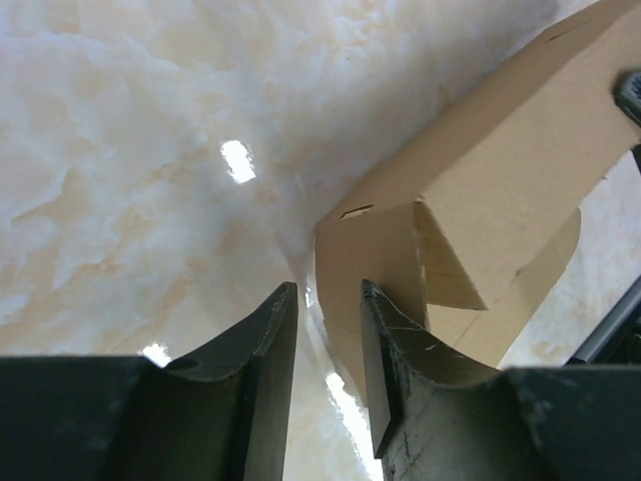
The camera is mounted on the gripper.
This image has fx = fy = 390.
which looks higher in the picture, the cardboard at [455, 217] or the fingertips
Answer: the cardboard at [455, 217]
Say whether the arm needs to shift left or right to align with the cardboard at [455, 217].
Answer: right
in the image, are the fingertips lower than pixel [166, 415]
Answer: no
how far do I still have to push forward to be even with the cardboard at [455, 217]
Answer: 0.8 cm
